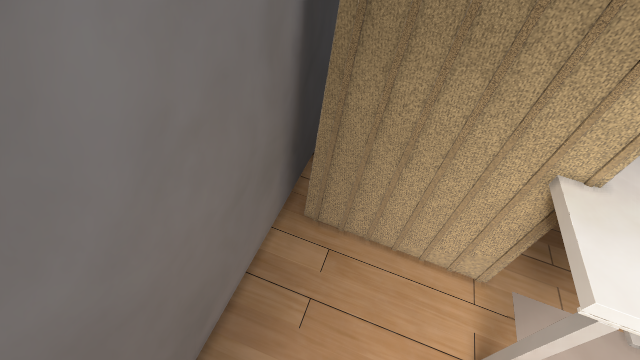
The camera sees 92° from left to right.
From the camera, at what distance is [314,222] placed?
5.628 ft

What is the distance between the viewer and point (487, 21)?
0.85 metres

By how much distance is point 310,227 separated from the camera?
1689 mm

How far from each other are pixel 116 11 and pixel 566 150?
1226 millimetres

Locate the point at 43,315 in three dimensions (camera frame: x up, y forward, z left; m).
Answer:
(-0.201, 0.460, 0.410)

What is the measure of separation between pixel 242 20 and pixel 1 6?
0.47 meters

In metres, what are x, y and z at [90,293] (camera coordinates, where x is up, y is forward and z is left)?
(-0.197, 0.537, 0.398)

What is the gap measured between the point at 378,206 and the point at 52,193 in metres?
1.25

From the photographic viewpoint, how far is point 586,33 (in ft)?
2.61

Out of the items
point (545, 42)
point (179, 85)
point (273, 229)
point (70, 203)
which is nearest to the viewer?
point (70, 203)

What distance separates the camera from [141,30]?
0.46m

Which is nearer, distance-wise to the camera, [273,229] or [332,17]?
[332,17]

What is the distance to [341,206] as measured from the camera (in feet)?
5.16

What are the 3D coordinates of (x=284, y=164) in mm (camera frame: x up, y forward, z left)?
(74, 1486, 170)

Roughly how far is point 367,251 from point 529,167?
0.84m

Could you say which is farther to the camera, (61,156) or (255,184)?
(255,184)

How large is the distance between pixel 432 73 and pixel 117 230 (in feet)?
3.10

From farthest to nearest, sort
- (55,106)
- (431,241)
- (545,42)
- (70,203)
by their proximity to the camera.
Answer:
(431,241) → (545,42) → (70,203) → (55,106)

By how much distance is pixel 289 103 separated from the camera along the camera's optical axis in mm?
1243

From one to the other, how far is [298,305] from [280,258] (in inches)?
9.75

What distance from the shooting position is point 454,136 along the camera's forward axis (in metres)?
1.11

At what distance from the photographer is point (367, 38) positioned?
984mm
